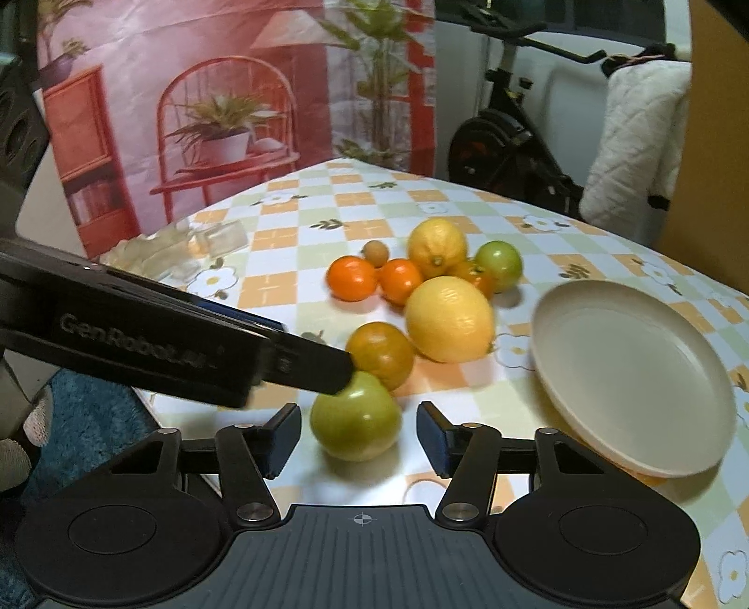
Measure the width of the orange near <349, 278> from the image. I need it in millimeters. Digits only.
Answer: 43
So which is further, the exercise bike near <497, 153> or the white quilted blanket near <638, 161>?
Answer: exercise bike
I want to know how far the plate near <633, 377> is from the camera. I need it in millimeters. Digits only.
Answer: 205
